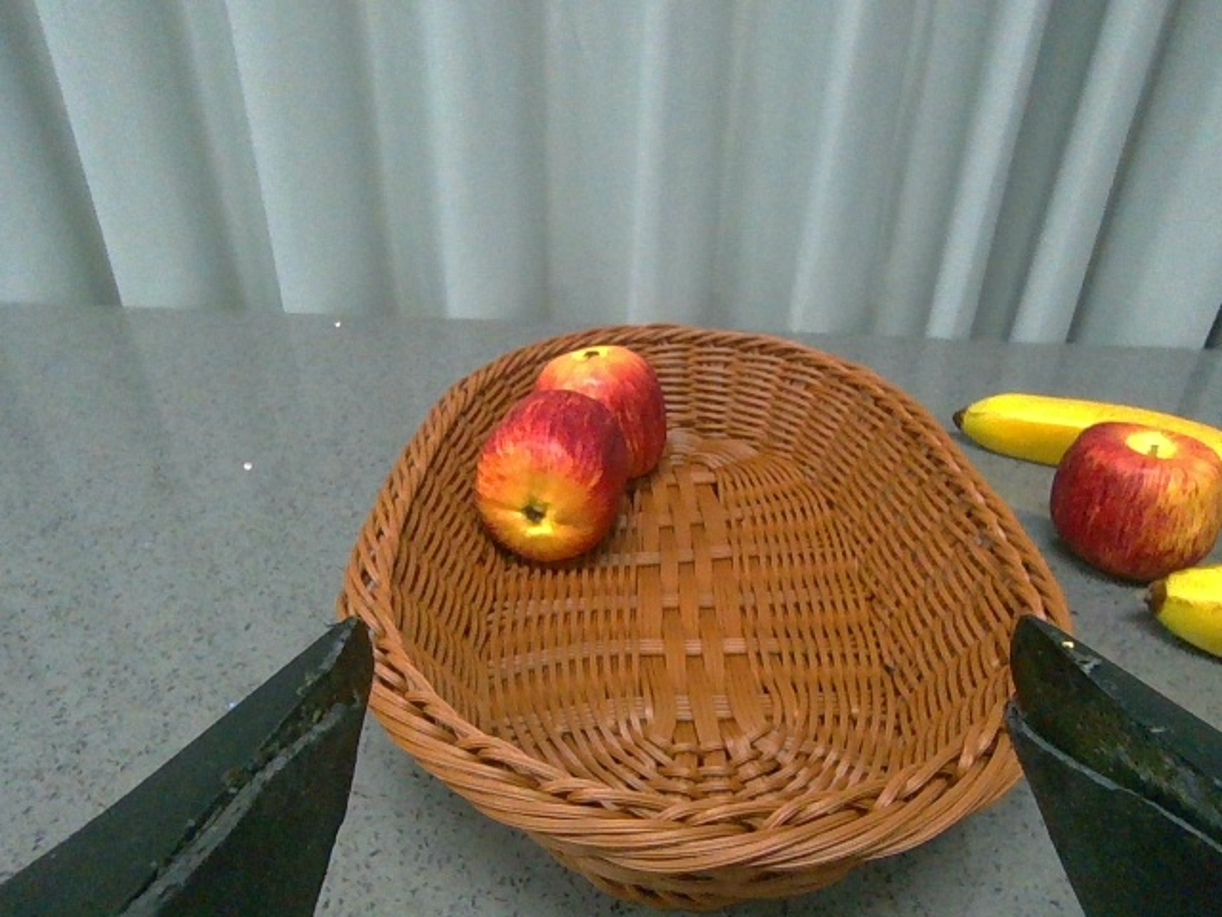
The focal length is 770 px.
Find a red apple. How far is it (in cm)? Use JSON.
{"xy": [1135, 505], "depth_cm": 32.9}
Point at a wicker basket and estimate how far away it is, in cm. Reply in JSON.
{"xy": [736, 705], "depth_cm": 26.3}
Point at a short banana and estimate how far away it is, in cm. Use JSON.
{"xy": [1020, 425], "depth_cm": 43.9}
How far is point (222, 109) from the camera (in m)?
0.611
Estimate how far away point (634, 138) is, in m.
0.581
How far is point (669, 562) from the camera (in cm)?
33.8
